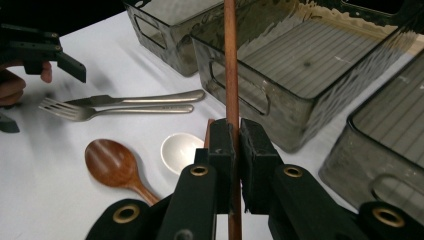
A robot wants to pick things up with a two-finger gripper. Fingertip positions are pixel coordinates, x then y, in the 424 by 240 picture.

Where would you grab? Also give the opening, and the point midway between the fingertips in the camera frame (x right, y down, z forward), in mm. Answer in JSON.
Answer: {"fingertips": [[94, 198], [147, 153]], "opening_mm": 63, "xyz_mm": [-90, 55, 218]}

